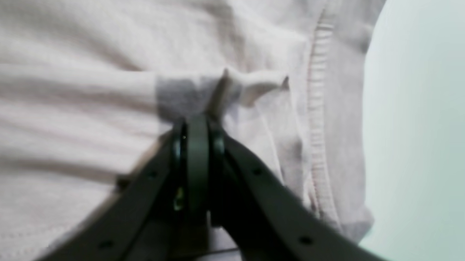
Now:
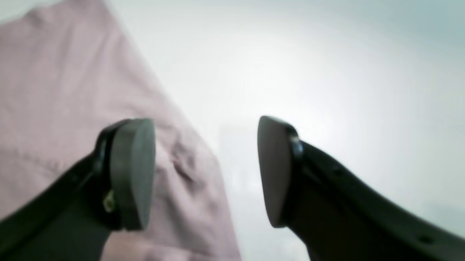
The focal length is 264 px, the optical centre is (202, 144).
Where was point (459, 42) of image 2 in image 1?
out of view
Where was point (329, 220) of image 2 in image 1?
on the gripper
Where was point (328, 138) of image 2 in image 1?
out of view
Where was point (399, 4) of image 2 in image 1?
out of view
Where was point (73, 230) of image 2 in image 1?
on the gripper
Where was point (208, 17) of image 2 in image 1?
out of view
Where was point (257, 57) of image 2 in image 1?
out of view
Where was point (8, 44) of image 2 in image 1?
out of view
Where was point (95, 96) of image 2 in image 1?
out of view
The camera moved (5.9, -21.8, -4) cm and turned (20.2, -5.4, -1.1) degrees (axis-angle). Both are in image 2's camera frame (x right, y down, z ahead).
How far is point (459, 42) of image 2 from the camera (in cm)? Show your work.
Same point in image 1: out of view, so can't triangulate
Depth by eye ≈ 31.2 cm
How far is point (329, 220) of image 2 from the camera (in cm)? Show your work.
Same point in image 1: it moves with the camera, so can't triangulate
Depth by eye ≈ 7.1 cm
